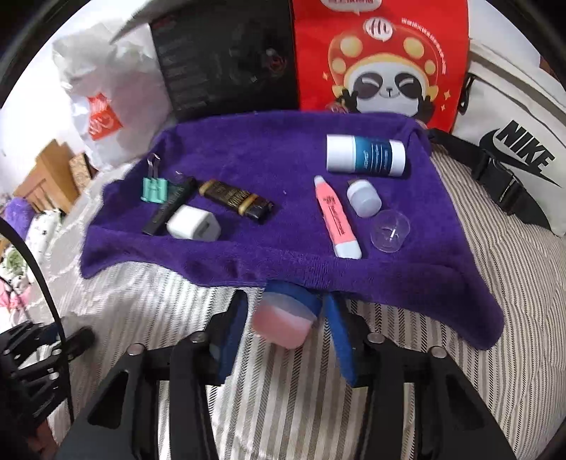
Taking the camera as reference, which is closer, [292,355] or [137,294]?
[292,355]

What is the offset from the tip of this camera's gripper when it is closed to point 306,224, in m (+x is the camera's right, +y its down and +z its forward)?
(0.013, -0.049, 0.037)

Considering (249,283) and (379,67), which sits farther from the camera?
(379,67)

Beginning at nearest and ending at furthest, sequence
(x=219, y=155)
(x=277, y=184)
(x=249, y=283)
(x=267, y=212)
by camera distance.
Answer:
(x=249, y=283)
(x=267, y=212)
(x=277, y=184)
(x=219, y=155)

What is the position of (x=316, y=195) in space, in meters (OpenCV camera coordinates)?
(0.023, -0.037, 0.174)

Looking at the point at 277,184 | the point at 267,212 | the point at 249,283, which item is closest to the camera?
the point at 249,283

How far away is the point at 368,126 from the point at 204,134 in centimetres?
21.3

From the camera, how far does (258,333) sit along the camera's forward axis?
0.113 metres

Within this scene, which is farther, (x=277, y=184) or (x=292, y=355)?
(x=277, y=184)

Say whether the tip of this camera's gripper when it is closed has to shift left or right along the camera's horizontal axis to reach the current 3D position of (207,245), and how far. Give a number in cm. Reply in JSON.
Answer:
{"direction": "left", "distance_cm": 4.8}

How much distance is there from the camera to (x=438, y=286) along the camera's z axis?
9.7cm

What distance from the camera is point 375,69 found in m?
0.185

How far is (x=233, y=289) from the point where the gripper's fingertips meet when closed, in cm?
4.2

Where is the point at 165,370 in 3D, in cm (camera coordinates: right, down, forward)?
(-4.5, 4.7, 6.0)

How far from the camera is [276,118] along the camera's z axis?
237 mm

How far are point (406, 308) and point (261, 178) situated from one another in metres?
0.170

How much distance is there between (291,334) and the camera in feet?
0.360

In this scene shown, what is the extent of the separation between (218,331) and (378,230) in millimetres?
131

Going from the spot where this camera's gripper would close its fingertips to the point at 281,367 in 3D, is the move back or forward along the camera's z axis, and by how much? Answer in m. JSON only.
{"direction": "back", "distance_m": 0.018}

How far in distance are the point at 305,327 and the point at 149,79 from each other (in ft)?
1.277

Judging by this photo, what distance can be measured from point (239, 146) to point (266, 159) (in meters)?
0.053

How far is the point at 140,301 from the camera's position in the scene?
143 mm

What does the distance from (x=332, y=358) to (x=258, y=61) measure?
330mm

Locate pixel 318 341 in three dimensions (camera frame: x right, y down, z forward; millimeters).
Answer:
(18, 60, 118)

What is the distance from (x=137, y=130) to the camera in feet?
0.853

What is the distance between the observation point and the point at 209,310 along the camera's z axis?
0.448 feet

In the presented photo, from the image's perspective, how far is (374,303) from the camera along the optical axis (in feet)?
0.416
